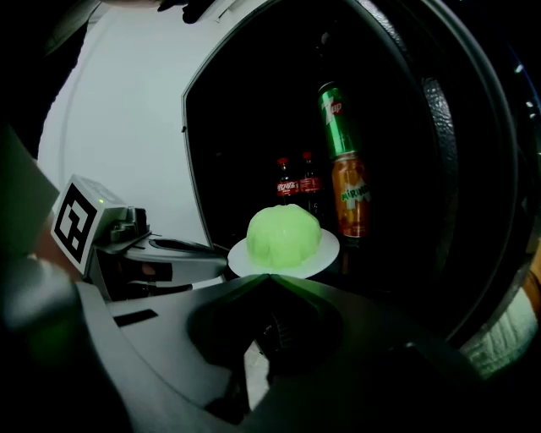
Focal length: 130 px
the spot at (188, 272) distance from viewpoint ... 4.6 in
